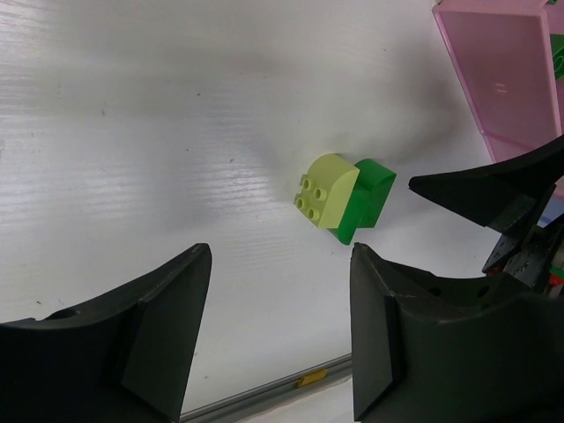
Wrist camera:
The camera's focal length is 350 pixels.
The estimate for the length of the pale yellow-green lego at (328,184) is 5.2 centimetres.
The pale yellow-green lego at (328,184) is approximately 3.7 centimetres in width.
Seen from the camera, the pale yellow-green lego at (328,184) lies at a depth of 23.8 centimetres.
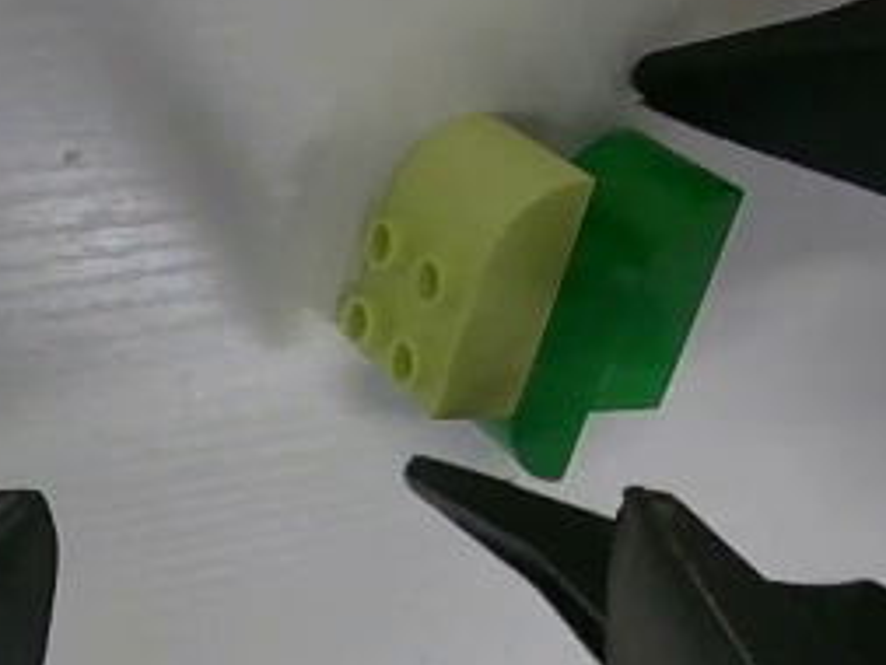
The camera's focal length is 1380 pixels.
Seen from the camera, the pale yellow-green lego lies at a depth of 23.4 centimetres.
